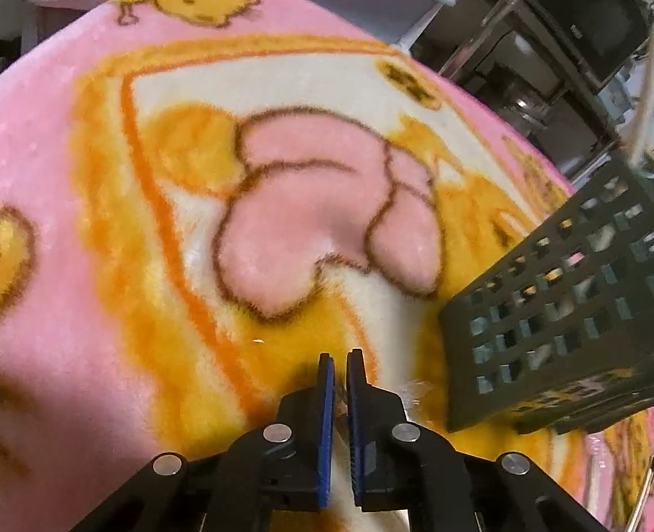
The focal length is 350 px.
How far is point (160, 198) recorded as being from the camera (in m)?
0.133

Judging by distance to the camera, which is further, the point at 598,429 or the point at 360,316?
the point at 598,429

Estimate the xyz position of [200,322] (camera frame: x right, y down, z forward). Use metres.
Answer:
(-0.044, 0.019, 0.115)

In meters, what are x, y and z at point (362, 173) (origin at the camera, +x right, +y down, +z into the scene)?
(0.021, -0.056, 0.208)

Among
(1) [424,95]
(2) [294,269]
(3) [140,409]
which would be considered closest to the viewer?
(3) [140,409]

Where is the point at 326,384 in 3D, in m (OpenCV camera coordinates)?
(0.000, 0.035, 0.101)

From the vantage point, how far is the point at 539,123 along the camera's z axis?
84.4 centimetres

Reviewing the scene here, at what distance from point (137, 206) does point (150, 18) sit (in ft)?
0.686

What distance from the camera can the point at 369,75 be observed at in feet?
1.029

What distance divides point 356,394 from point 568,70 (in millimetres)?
975

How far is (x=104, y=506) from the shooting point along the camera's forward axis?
47 mm

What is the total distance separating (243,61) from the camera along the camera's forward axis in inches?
8.75

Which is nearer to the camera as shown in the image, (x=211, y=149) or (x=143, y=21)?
(x=211, y=149)

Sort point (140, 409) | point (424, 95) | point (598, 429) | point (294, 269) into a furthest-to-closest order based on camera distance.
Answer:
point (424, 95) > point (598, 429) > point (294, 269) > point (140, 409)

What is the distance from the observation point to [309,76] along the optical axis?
9.88 inches

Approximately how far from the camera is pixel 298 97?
224mm

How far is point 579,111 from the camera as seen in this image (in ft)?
4.045

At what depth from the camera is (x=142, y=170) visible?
0.442 feet

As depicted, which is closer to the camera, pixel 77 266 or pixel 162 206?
pixel 77 266

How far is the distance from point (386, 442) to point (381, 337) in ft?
0.246

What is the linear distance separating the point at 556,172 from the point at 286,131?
1.972ft

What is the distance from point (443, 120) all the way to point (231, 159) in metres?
0.269

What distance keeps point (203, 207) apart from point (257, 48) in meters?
0.185
